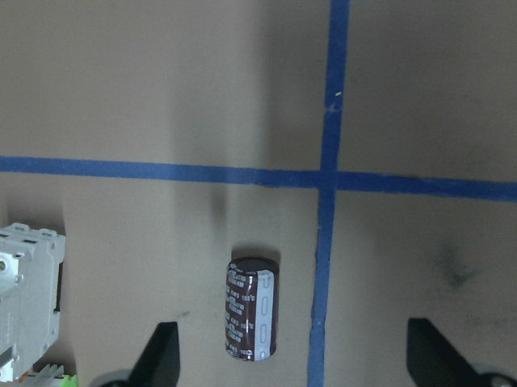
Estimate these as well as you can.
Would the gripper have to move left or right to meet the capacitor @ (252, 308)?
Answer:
left
